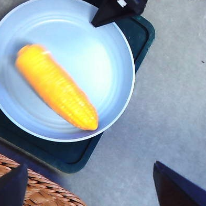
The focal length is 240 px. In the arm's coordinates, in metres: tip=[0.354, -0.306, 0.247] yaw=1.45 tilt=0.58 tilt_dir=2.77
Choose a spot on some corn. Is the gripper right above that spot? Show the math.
Corn: pixel (57, 93)
Where the gripper would land: (68, 164)
Offset right in the image ≈ -0.017 m
Offset up in the image ≈ 0.091 m
Image right, in the arm's axes = (cos(yaw), sin(yaw)) = (cos(1.45), sin(1.45)) = (0.121, 0.993)
Image up, in the arm's axes = (-sin(yaw), cos(yaw)) = (-0.993, 0.121)
Move = offset right · image right + offset up · image up = -0.017 · (0.121, 0.993) + 0.091 · (-0.993, 0.121) = (-0.092, -0.006) m
Goal = tip + move = (0.354, -0.306) + (-0.092, -0.006) = (0.262, -0.312) m
Length of the move = √((-0.092)² + (-0.006)²) = 0.092 m
Lined up (within 0.02 m)? 0.092 ≥ 0.02, so no
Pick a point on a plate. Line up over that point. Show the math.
Plate: pixel (103, 49)
Where the gripper would land: (68, 164)
Offset right in the image ≈ 0.052 m
Offset up in the image ≈ 0.171 m
Image right, in the arm's axes = (cos(yaw), sin(yaw)) = (cos(1.45), sin(1.45)) = (0.121, 0.993)
Image up, in the arm's axes = (-sin(yaw), cos(yaw)) = (-0.993, 0.121)
Move = offset right · image right + offset up · image up = 0.052 · (0.121, 0.993) + 0.171 · (-0.993, 0.121) = (-0.164, 0.072) m
Goal = tip + move = (0.354, -0.306) + (-0.164, 0.072) = (0.190, -0.234) m
Length of the move = √((-0.164)² + 0.072²) = 0.179 m
Lined up before the move (within 0.02 m)? 0.179 ≥ 0.02, so no
